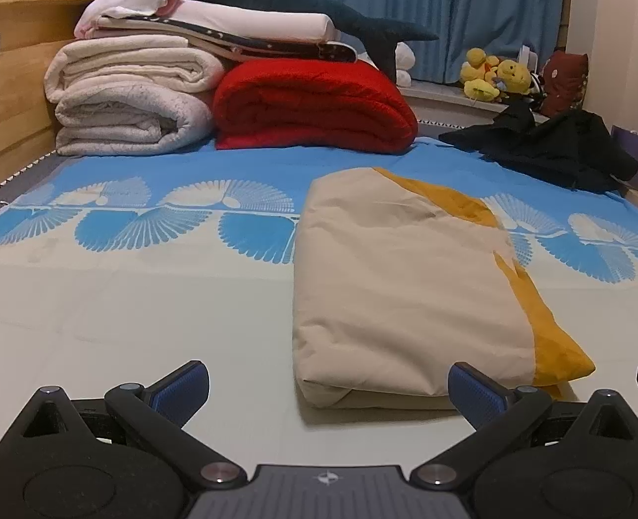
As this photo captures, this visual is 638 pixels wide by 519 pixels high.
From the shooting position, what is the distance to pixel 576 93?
124.7cm

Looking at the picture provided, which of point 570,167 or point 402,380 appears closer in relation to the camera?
point 402,380

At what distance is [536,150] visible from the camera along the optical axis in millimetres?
1021

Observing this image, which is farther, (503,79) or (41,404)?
(503,79)

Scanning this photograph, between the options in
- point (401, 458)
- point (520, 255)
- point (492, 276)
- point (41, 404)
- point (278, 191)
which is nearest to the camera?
point (41, 404)

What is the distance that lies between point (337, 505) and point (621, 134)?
1.785 m

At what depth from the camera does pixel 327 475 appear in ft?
0.191

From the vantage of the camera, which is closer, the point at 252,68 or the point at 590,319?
the point at 590,319

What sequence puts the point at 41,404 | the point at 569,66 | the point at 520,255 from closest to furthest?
1. the point at 41,404
2. the point at 520,255
3. the point at 569,66

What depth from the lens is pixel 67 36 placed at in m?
0.952

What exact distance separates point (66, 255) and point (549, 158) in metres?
1.284

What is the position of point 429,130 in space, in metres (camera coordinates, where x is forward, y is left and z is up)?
(1.276, -0.410, 0.486)

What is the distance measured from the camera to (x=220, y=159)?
3.018 feet

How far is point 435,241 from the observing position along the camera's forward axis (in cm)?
43.8

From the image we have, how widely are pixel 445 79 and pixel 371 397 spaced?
208.3 centimetres

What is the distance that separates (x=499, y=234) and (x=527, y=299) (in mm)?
147

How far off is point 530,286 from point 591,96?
1.539m

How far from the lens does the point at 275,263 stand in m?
0.519

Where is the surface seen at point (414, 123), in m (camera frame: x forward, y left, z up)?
(0.994, -0.273, 0.399)

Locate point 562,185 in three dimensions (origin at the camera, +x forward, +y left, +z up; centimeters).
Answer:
(94.6, -75.5, 24.1)

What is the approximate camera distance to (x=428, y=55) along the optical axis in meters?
1.847

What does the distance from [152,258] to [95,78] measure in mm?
798

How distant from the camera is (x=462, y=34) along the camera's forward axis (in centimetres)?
178.0
